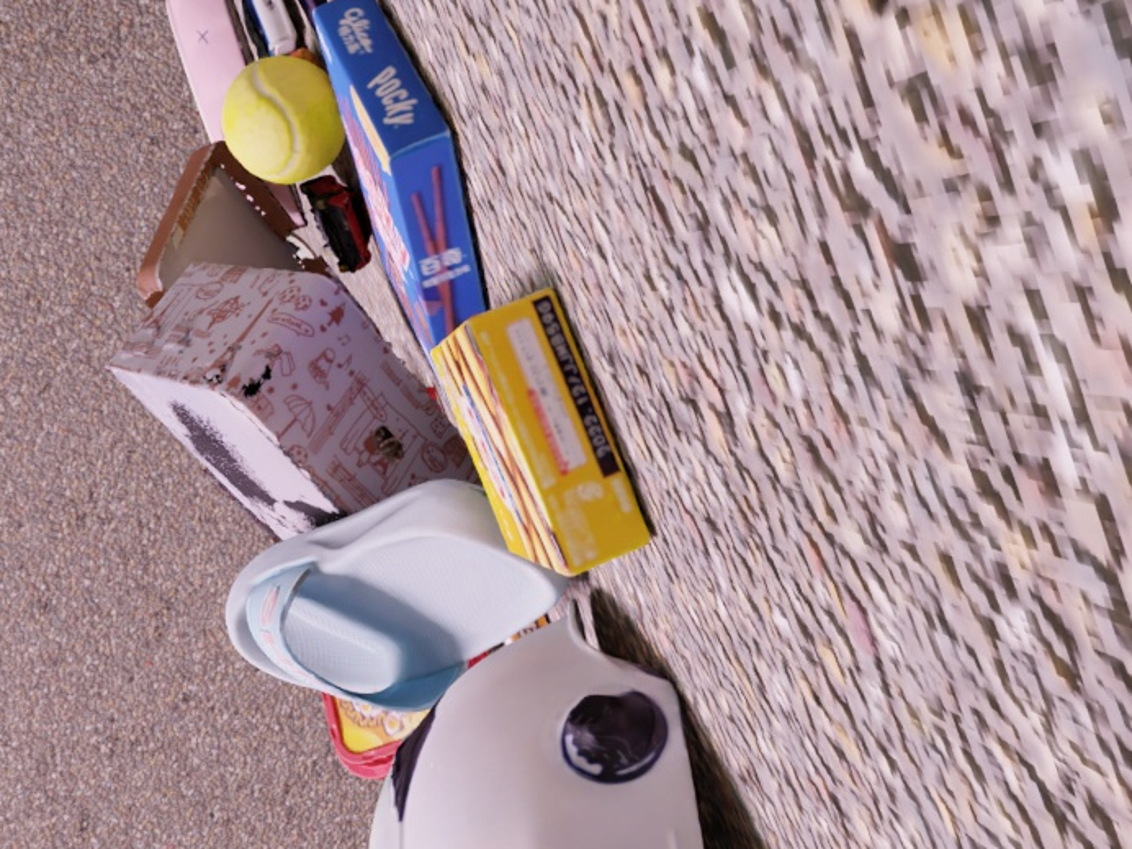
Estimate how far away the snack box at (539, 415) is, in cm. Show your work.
Edges: (482, 313), (592, 569)
Physical span ≈ 9.8 cm
Span in pixels = √((592 − 482)² + (569 − 313)²) = 279 px
Focal length ≈ 1500 px
Depth = focal length × physical span / span in pixels = 1500 × 9.8 / 279 = 52.7 cm
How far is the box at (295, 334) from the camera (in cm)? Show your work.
Edges: (203, 146), (465, 479)
Physical span ≈ 23.0 cm
Span in pixels = √((465 − 203)² + (479 − 146)²) = 424 px
Depth = focal length × physical span / span in pixels = 1500 × 23.0 / 424 = 81.4 cm
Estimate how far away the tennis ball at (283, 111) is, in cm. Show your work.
Edges: (284, 55), (284, 185)
Physical span ≈ 6.8 cm
Span in pixels = 185 − 55 = 130 px
Depth = focal length × physical span / span in pixels = 1500 × 6.8 / 130 = 78.5 cm
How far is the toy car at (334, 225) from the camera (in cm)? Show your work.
Edges: (320, 174), (366, 266)
Physical span ≈ 6.2 cm
Span in pixels = √((366 − 320)² + (266 − 174)²) = 103 px
Depth = focal length × physical span / span in pixels = 1500 × 6.2 / 103 = 90.3 cm
